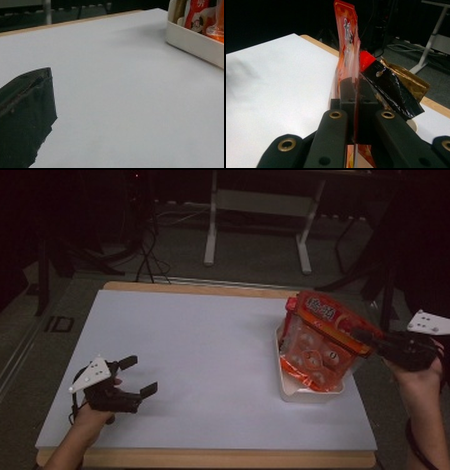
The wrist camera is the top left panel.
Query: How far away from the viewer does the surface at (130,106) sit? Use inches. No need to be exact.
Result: 12 in
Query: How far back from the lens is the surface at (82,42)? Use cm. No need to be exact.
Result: 44 cm
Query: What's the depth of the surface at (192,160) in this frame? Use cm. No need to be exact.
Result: 23 cm
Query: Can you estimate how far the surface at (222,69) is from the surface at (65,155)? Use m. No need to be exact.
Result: 0.32 m
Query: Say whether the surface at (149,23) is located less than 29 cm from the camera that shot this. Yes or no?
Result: No
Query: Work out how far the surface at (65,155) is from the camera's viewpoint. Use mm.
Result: 226 mm
